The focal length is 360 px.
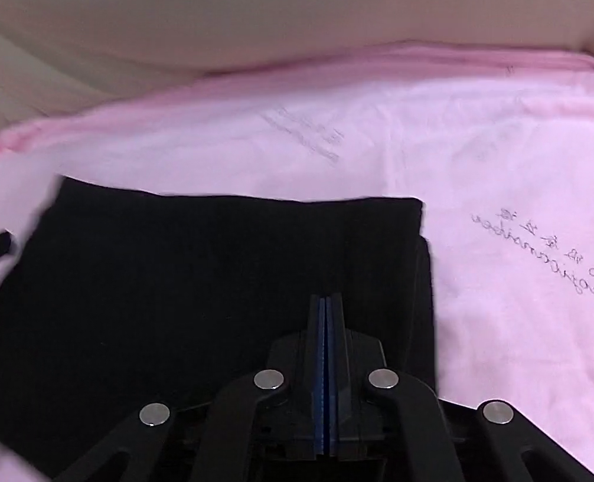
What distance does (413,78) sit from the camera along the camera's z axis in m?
0.330

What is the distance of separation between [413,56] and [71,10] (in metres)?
0.362

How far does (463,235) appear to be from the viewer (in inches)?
9.16

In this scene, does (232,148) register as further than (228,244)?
Yes

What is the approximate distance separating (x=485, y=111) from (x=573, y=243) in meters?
0.159

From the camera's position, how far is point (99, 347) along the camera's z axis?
0.191m

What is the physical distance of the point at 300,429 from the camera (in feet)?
0.236

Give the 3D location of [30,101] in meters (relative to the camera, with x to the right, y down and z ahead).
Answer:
(-0.426, -0.209, 0.433)

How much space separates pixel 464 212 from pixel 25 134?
2.247 feet

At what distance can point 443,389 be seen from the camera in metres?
0.174

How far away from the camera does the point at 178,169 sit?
0.355 metres

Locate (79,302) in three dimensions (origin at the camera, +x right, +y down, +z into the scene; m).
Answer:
(-0.146, 0.043, 0.211)

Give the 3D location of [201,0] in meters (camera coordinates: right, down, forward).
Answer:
(-0.089, -0.208, 0.263)

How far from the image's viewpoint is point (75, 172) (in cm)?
41.1

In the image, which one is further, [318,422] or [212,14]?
[212,14]

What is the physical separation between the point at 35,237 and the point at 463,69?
43.0 centimetres

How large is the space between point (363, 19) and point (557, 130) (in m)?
0.205

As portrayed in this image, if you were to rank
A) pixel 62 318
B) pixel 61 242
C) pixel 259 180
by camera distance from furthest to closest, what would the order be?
pixel 259 180 → pixel 61 242 → pixel 62 318

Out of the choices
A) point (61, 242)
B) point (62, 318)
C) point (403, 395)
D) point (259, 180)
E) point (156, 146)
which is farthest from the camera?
point (156, 146)

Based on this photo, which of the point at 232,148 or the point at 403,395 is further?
the point at 232,148

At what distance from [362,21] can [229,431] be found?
31.5cm

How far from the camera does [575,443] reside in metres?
0.128

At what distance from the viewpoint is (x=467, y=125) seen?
0.294m
